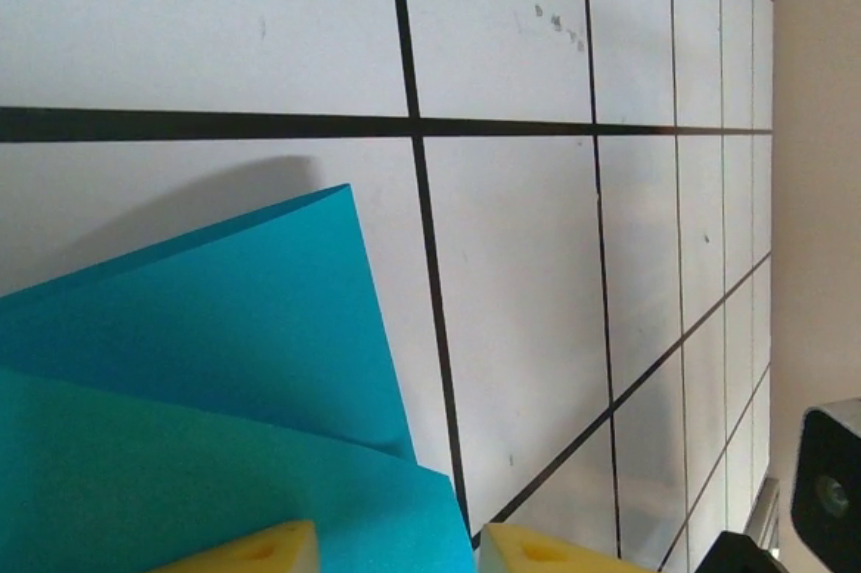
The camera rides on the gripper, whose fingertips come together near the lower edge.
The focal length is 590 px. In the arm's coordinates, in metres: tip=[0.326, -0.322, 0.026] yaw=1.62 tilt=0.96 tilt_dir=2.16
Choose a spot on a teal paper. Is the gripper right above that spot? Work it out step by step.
Teal paper: pixel (243, 317)
Going straight down, the gripper lands at: (361, 540)
Gap right in the image ≈ -0.021 m
Gap up in the image ≈ 0.038 m
Image right, in the arm's axes = (cos(yaw), sin(yaw)) = (cos(1.62), sin(1.62)) = (-0.049, 0.999)
Image up, in the arm's axes = (-sin(yaw), cos(yaw)) = (-0.999, -0.049)
Move = gap right × image right + gap up × image up = -0.021 × (-0.049, 0.999) + 0.038 × (-0.999, -0.049) = (-0.037, -0.023) m
Target = tip + move = (0.326, -0.322) + (-0.037, -0.023) = (0.289, -0.345) m
Length of the move = √((-0.037)² + (-0.023)²) = 0.044 m
Lined up (within 0.02 m)? 0.044 ≥ 0.02, so no
